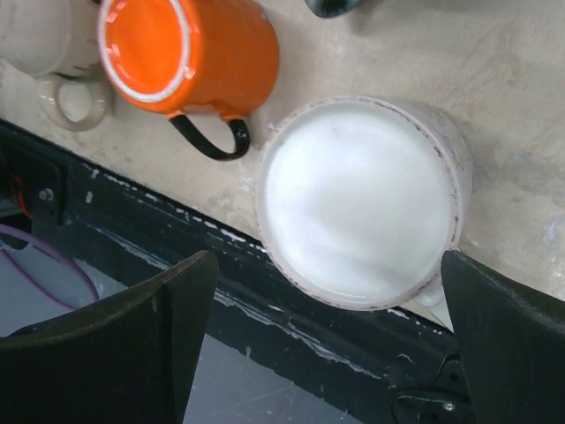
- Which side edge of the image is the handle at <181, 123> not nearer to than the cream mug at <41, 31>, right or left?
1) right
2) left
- 2) left
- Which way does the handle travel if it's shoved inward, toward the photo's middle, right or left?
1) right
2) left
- 1) right
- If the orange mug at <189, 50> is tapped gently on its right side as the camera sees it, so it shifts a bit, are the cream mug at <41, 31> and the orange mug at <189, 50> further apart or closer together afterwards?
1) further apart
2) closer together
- 2) closer together
